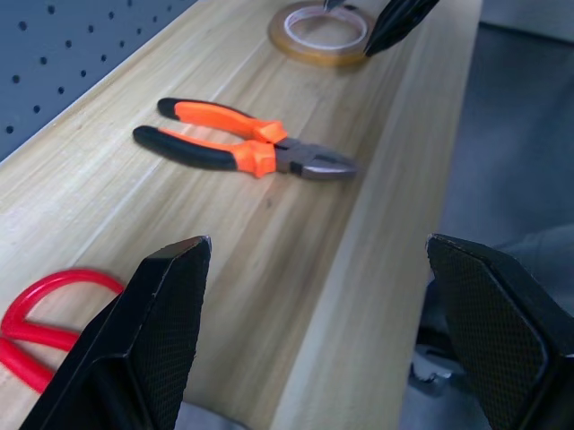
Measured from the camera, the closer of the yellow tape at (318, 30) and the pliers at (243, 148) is the pliers.
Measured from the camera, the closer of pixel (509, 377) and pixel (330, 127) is pixel (509, 377).
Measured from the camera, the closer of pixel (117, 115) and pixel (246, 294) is pixel (246, 294).
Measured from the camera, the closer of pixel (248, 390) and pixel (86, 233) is pixel (248, 390).
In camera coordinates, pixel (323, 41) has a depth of 33.9 centimeters.
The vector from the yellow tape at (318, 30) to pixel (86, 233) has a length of 28.5 centimeters.
